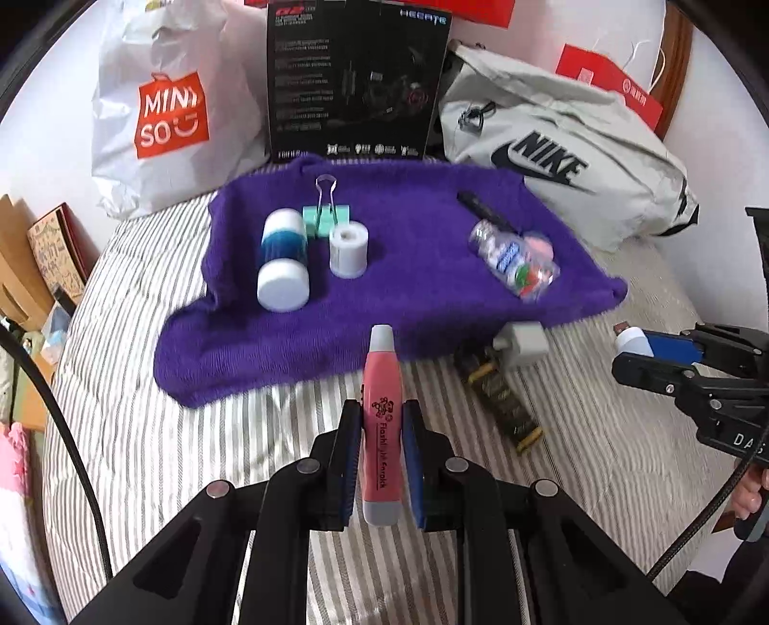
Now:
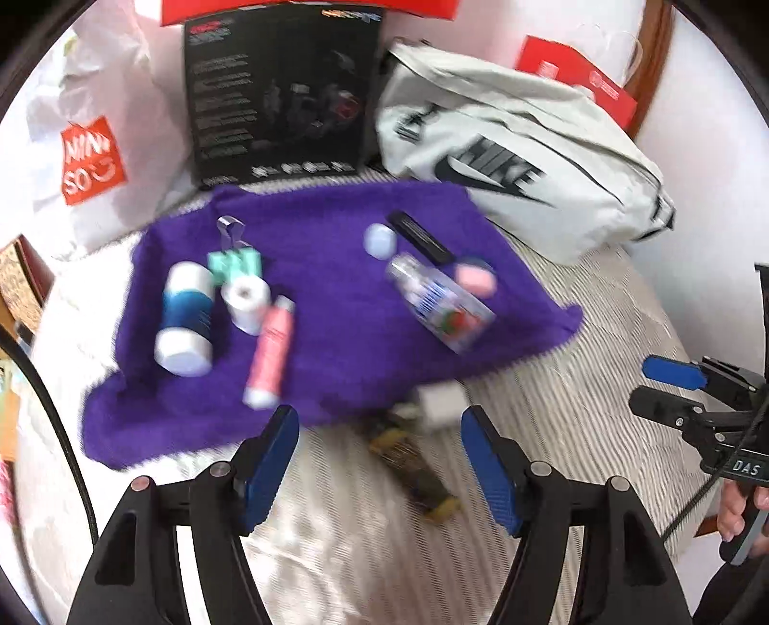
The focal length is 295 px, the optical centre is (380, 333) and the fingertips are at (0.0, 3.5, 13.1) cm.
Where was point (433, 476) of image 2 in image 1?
[520, 406]
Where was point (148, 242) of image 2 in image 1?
[232, 194]
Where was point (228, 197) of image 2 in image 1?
[312, 162]
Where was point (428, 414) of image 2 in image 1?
[517, 345]
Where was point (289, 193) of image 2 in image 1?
[367, 164]
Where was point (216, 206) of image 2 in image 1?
[302, 168]
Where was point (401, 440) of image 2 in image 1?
[493, 373]
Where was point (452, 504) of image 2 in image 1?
[537, 434]
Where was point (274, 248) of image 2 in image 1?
[357, 209]
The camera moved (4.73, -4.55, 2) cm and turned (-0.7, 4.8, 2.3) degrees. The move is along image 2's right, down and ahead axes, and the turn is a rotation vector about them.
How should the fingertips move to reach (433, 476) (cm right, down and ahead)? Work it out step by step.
In image 1: (520, 406)
Lens distortion: too large to triangulate
Depth by eye ≈ 16.3 cm
Right of the camera ≈ 3.2 cm
Down from the camera ≈ 8.7 cm
Offset = (right, down, depth) - fingertips = (3.2, 8.7, 16.3) - (0.0, 3.5, 13.1) = (3.2, 5.2, 3.2) cm
Between the fingers? no
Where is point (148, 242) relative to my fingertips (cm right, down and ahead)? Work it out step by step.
In image 1: (232, 194)
Lens distortion: large, but it mostly cancels out here
Without the rotation = (232, 194) rotated by (0.7, -4.8, -2.3) degrees = (193, 190)
Shift in y = 190 - 242 = -52 px
Pixels from centre = 190 - 333 = -143 px
Depth = (focal length · move down - pixels from centre · move ahead) / shift = (295 · (-4.55) - (-143) · 2) / (-52) = (-1342.25 - (-286)) / (-52) = -1056.25 / (-52) = 20.3 cm
Right of the camera ≈ -21.7 cm
Down from the camera ≈ -8.5 cm
Offset = (right, down, depth) - fingertips = (-21.7, -8.5, 20.3) - (0.0, 3.5, 13.1) = (-21.7, -12.0, 7.2) cm
Between the fingers? no
